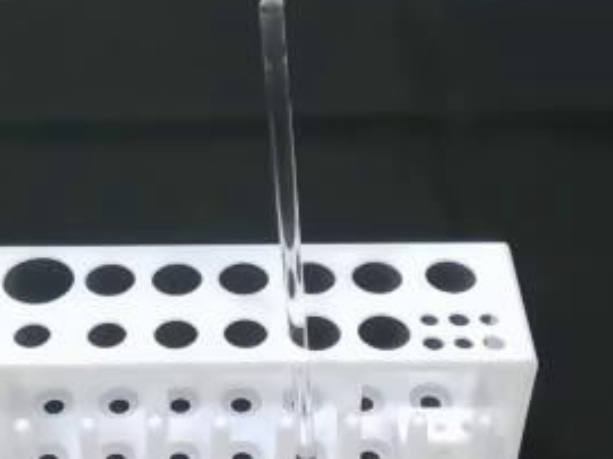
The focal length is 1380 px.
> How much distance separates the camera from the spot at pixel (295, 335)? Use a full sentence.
The spot at pixel (295, 335) lies at roughly 0.560 m from the camera.
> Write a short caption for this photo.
Clear rod and white rack
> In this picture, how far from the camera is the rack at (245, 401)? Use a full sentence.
Relative to the camera, the rack at (245, 401) sits at a depth of 0.566 m.
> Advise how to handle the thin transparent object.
Grip it gently and keep it upright, as it may be fragile.
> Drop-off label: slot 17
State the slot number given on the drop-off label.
The drop-off label gives slot 17.
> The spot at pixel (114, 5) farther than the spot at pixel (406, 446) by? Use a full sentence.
Seen from the camera, the spot at pixel (114, 5) lies further off than the spot at pixel (406, 446) by about 0.325 m.
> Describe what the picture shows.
A thin, clear rod or tube stands upright in front of a white rack with round holes, against a dark background.
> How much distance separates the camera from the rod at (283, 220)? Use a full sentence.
The rod at (283, 220) is at a depth of 0.524 m.
